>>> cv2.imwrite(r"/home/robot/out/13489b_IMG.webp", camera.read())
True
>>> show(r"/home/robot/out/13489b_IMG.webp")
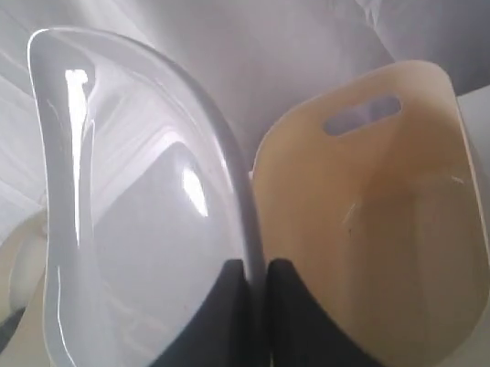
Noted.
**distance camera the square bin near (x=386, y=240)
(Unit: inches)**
18.2 inches

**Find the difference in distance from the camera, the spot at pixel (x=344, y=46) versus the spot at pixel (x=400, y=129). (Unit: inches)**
4.9 inches

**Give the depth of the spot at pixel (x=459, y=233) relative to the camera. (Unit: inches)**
16.6 inches

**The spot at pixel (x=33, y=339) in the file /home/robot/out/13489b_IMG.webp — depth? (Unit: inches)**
21.8 inches

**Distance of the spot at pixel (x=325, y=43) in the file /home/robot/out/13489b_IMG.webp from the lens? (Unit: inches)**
21.9 inches

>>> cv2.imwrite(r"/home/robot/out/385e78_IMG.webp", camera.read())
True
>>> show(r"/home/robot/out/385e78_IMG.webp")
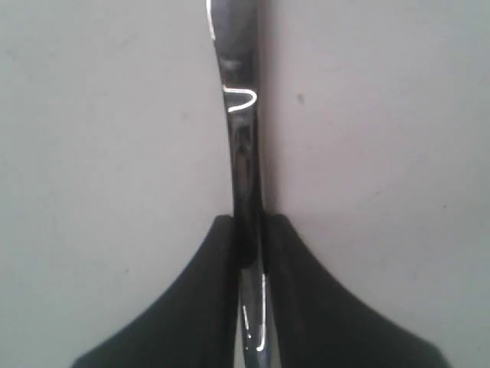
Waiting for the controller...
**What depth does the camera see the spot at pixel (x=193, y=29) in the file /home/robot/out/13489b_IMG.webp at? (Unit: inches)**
22.4 inches

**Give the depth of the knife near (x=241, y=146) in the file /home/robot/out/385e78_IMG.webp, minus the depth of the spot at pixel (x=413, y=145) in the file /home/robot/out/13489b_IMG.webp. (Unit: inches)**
-12.9 inches

